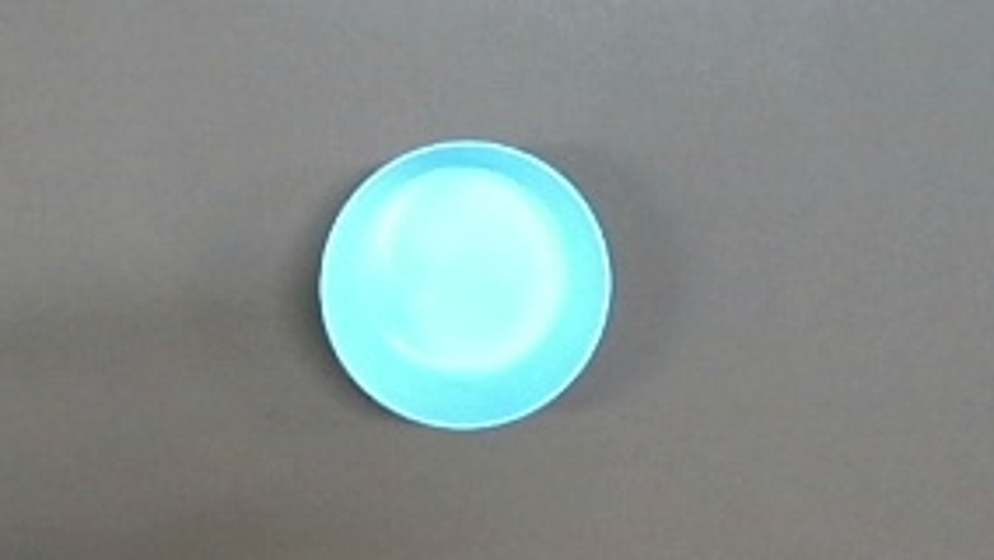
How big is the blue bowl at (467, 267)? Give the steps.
Real size ~ 12.2 cm
Edge pixels: (362, 386), (565, 183)
Apparent size = sqrt((565 - 362)**2 + (386 - 183)**2) = 287 px
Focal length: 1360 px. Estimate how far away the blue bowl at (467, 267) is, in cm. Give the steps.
Distance = focal length * real size / apparent size = 1360 * 12.2 / 287 = 57.8 cm
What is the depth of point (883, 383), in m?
0.605
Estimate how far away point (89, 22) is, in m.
0.575
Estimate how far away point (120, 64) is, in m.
0.579
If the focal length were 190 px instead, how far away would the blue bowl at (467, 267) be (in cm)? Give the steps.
Distance = focal length * real size / apparent size = 190 * 12.2 / 287 = 8.1 cm
